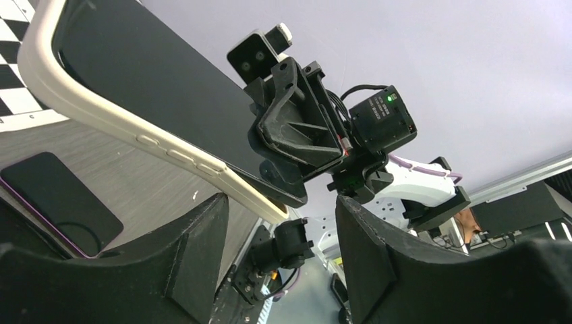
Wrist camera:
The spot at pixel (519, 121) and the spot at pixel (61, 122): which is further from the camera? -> The spot at pixel (519, 121) is further away.
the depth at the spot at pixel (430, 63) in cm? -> Looks like 70.3 cm.
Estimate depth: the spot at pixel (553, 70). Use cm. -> Roughly 65.8 cm.
